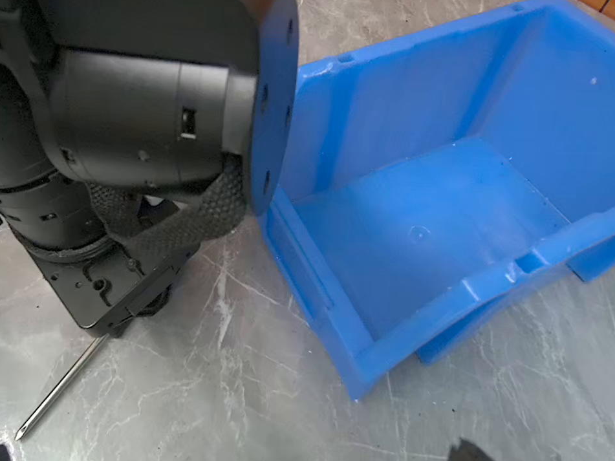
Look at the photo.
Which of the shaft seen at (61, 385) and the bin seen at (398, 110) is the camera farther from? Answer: the bin
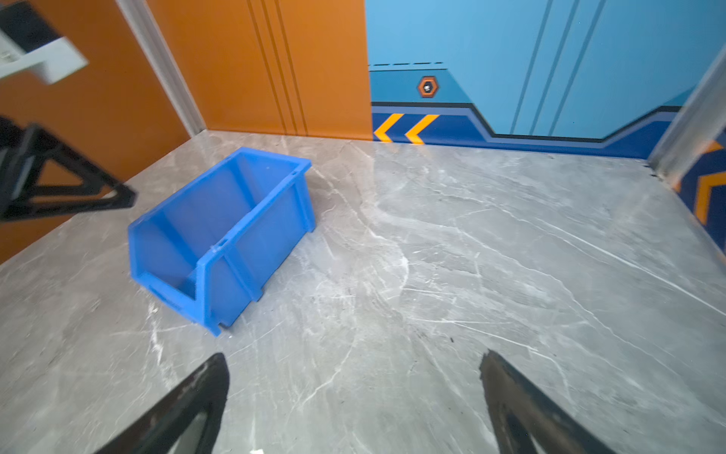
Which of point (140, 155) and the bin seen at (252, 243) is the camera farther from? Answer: point (140, 155)
